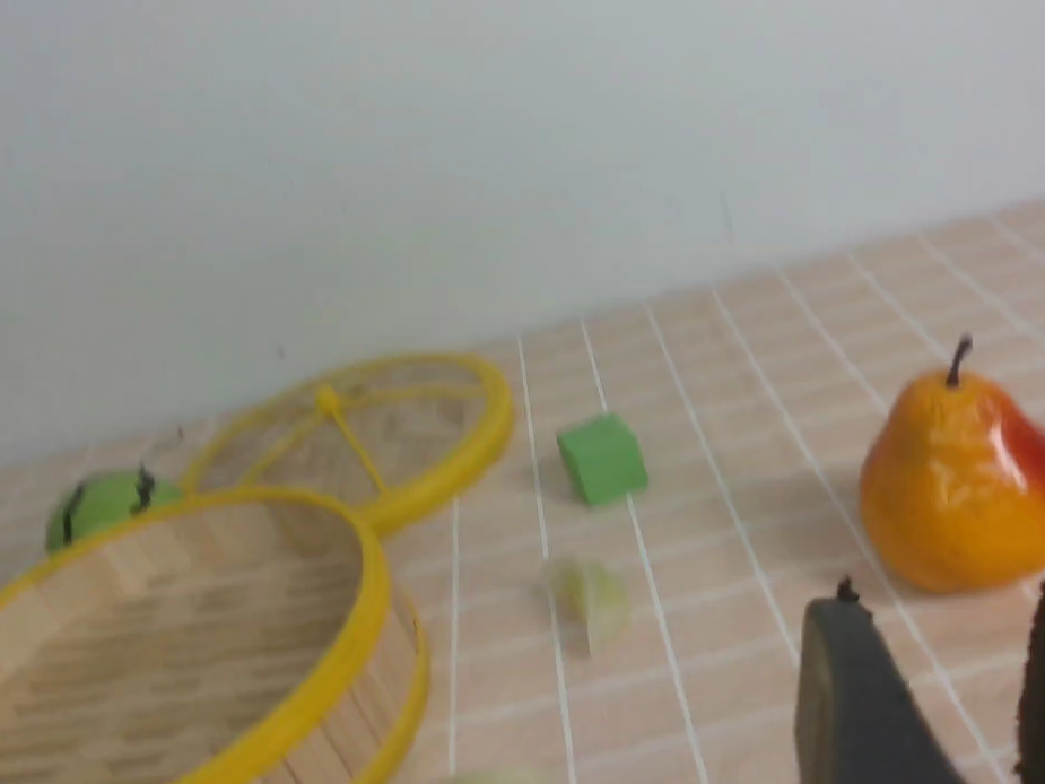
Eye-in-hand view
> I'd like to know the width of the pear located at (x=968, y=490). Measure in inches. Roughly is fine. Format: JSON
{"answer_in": 3}
